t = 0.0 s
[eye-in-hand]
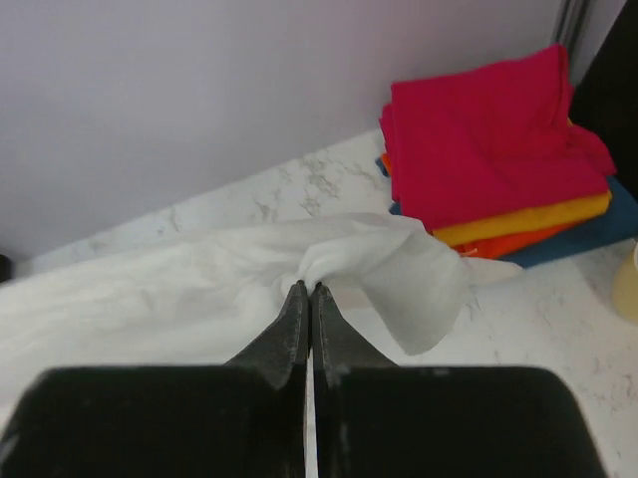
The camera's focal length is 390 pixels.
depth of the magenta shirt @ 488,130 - 18.1 inches
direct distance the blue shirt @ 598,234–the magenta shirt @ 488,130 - 6.9 inches
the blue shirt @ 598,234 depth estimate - 17.8 inches
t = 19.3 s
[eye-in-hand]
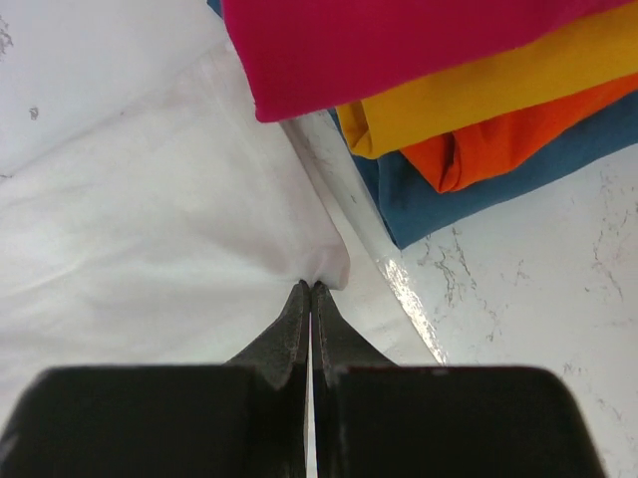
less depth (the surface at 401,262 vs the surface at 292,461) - the surface at 292,461
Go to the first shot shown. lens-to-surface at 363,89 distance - 22.8 inches
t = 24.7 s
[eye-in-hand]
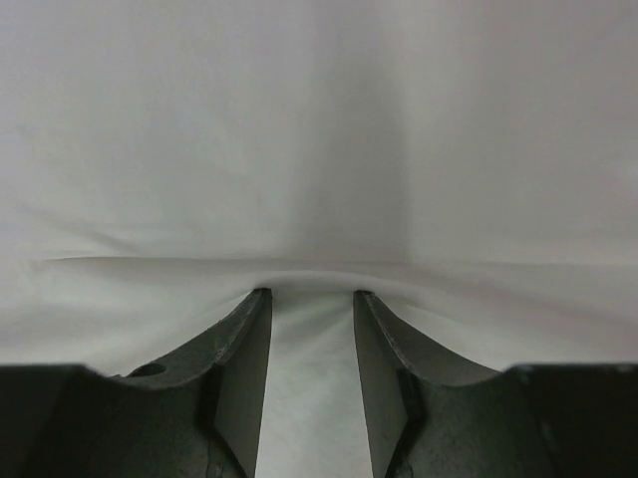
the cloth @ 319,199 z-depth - 5.7 inches
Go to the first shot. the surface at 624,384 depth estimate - 15.6 inches
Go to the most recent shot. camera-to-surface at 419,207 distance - 5.6 inches
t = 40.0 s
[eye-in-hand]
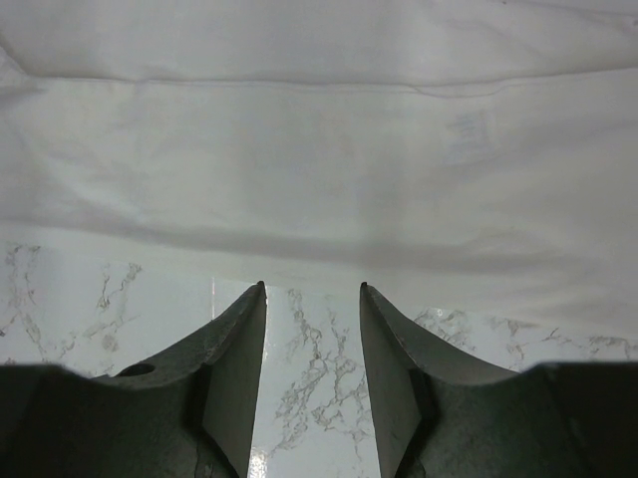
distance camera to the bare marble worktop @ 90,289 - 11.0 inches
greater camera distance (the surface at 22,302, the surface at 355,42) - the surface at 22,302
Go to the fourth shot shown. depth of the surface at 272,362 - 10.3 inches
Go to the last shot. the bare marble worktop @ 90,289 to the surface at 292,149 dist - 7.1 inches
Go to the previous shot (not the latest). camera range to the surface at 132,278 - 6.2 inches
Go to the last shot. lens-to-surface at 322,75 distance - 9.0 inches
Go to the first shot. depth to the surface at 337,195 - 24.1 inches
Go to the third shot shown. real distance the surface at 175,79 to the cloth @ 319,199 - 2.7 inches
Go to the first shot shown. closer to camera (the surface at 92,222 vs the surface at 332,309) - the surface at 332,309
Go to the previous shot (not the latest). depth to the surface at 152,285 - 6.2 inches
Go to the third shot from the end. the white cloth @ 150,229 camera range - 7.8 inches
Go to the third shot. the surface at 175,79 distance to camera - 5.5 inches
